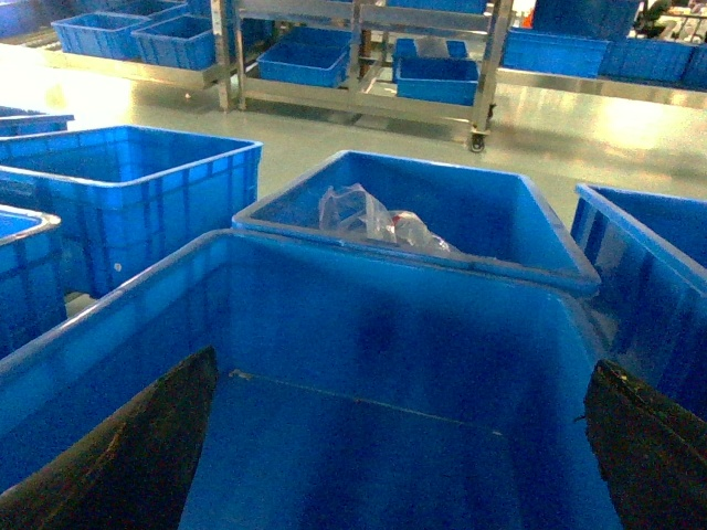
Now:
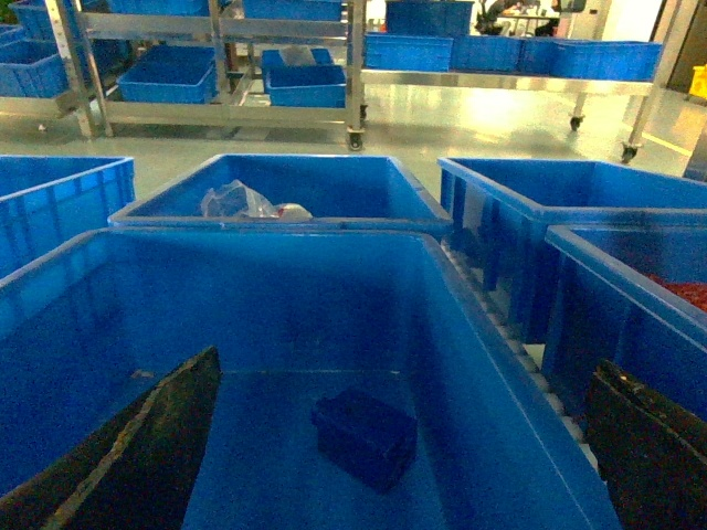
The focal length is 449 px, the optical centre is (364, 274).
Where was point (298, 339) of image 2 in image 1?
[398, 374]
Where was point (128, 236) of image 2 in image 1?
[248, 241]
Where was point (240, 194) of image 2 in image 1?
[358, 198]
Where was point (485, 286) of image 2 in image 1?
[614, 345]
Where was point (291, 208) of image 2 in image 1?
[406, 217]
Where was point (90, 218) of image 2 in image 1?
[215, 198]
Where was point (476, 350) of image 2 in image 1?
hidden
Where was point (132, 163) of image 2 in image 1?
[260, 149]
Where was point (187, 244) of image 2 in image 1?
[303, 258]
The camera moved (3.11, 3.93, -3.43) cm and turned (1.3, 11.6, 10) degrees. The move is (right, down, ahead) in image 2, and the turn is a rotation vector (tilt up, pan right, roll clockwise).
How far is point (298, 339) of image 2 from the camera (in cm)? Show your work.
In image 1: (398, 374)
Lens distortion: small
Corrected for the turn = (398, 374) rotated by (-1.3, -11.6, -10) degrees = (325, 385)
Shift in y = 385 - 339 = 46 px
Pixels from centre = 385 - 274 = 111 px
Depth = (focal length × move down - pixels from centre × move ahead) / shift = (449 × 3.93 - 111 × (-3.43)) / 46 = (1764.57 - (-380.73)) / 46 = 2145.3 / 46 = 46.6 cm
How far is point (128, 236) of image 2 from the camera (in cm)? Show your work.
In image 1: (248, 241)
Lens distortion: small
Corrected for the turn = (248, 241) rotated by (-1.3, -11.6, -10) degrees = (141, 280)
Shift in y = 280 - 236 = 44 px
Pixels from centre = 280 - 274 = 6 px
Depth = (focal length × move down - pixels from centre × move ahead) / shift = (449 × 3.93 - 6 × (-3.43)) / 44 = (1764.57 - (-20.58)) / 44 = 1785.15 / 44 = 40.6 cm
